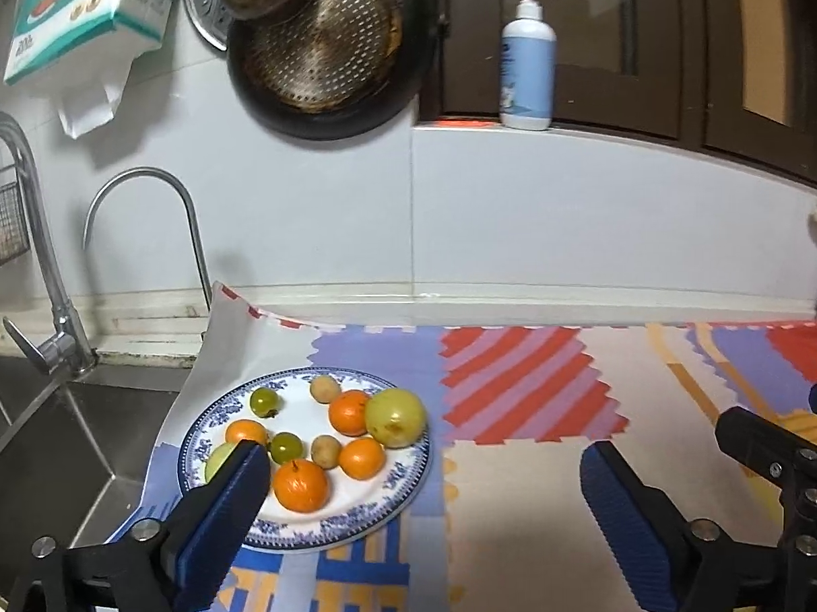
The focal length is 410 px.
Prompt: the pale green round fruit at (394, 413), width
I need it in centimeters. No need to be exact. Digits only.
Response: 5

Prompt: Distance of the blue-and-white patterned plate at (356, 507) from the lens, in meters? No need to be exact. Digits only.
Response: 0.28

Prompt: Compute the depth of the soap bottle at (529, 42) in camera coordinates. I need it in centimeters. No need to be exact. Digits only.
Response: 36

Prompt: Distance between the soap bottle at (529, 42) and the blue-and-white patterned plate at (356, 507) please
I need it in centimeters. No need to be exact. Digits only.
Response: 48

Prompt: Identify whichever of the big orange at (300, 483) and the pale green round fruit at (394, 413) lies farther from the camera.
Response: pale green round fruit

